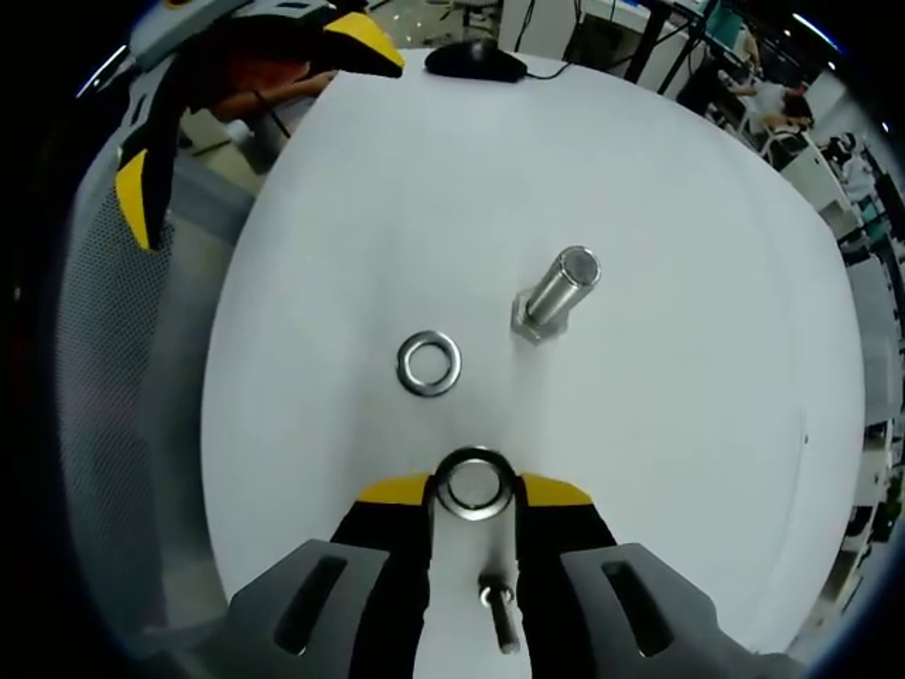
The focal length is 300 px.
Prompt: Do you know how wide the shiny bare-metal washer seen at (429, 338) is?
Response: Probably around 3.5 cm.

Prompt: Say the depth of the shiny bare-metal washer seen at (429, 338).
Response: It's about 16.4 cm away.

